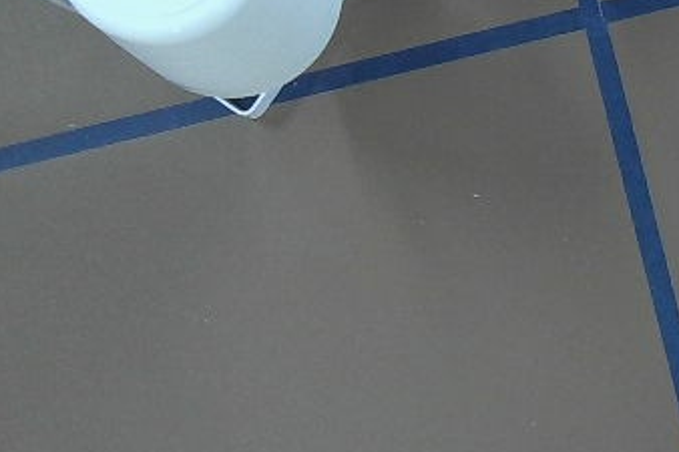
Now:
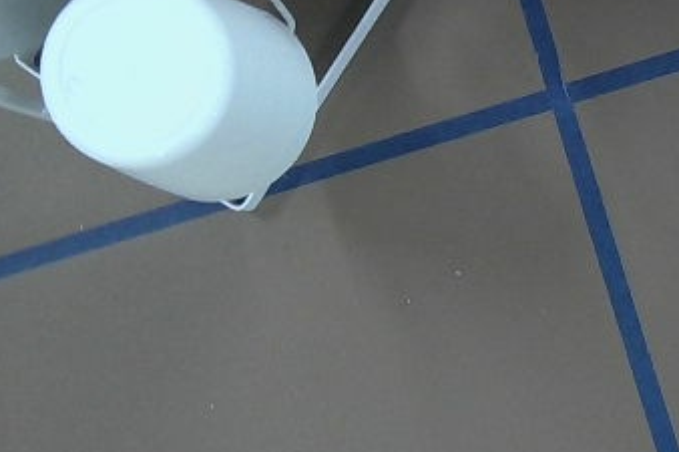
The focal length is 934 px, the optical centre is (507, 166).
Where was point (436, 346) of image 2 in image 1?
[448, 272]
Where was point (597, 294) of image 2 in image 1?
[620, 226]
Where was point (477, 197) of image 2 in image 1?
[499, 118]
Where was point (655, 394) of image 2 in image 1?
[675, 333]
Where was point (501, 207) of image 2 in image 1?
[524, 130]
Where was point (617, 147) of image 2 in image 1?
[650, 73]
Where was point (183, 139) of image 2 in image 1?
[205, 15]
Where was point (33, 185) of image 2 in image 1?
[22, 79]
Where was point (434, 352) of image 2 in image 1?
[446, 278]
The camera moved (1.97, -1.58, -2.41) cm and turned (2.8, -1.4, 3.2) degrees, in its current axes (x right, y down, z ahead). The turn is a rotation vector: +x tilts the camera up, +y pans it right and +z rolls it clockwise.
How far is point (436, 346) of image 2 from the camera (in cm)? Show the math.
In image 1: (448, 272)
Lens distortion: small
Corrected for the turn = (448, 272) rotated by (-2.8, 1.4, -3.2) degrees = (478, 321)
Parallax in x = 478 − 436 = 42 px
Pixels from centre = 478 − 507 = -29 px
Depth = (focal length × move right − pixels from centre × move ahead) ÷ parallax = (934 × 1.97 − (-29) × (-2.41)) ÷ 42 = (1839.98 − 69.89) ÷ 42 = 1770.09 ÷ 42 = 42.1 cm
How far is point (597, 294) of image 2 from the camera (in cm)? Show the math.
In image 1: (620, 226)
Lens distortion: small
Corrected for the turn = (620, 226) rotated by (-2.8, 1.4, -3.2) degrees = (648, 265)
Parallax in x = 648 − 597 = 51 px
Pixels from centre = 648 − 507 = 141 px
Depth = (focal length × move right − pixels from centre × move ahead) ÷ parallax = (934 × 1.97 − 141 × (-2.41)) ÷ 51 = (1839.98 − (-339.81)) ÷ 51 = 2179.79 ÷ 51 = 42.7 cm
